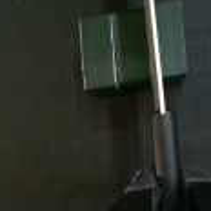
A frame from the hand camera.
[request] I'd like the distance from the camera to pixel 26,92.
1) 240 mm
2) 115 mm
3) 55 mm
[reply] 1)
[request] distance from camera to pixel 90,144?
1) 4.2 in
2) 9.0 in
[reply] 2)
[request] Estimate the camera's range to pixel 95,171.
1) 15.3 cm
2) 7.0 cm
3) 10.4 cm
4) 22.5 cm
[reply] 4)
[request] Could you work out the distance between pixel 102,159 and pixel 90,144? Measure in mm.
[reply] 13 mm
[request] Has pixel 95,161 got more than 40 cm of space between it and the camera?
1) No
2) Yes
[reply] 1)
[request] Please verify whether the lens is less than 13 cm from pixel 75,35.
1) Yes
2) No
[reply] 2)
